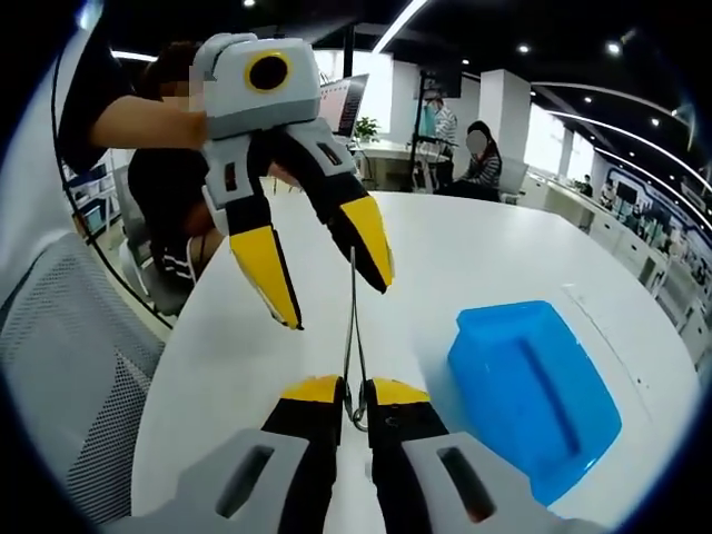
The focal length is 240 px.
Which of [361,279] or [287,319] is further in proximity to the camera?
[361,279]

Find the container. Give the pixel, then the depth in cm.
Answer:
(534, 399), 14.4 cm

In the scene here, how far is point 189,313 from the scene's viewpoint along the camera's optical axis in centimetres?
21.4

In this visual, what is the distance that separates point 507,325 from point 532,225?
1.774 ft

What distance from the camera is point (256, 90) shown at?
0.098 metres

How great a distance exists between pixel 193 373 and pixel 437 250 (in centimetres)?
36.4

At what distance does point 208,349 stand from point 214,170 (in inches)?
6.42

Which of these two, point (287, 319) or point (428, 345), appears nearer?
point (287, 319)

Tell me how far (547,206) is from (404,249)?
2959 mm

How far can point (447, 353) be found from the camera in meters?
0.200

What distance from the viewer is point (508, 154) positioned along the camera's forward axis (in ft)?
10.089

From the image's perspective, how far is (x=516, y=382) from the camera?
163 millimetres

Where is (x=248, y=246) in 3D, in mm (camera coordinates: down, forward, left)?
(-11, 93, 47)

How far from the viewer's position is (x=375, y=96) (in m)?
3.296

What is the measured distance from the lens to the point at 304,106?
4.87 inches

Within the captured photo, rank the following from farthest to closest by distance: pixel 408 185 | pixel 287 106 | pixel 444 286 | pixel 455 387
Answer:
1. pixel 408 185
2. pixel 444 286
3. pixel 455 387
4. pixel 287 106

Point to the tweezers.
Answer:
(355, 324)

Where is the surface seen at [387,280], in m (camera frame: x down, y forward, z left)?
(0.005, 0.113, -0.015)

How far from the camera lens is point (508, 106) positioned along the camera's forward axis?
2.565 meters
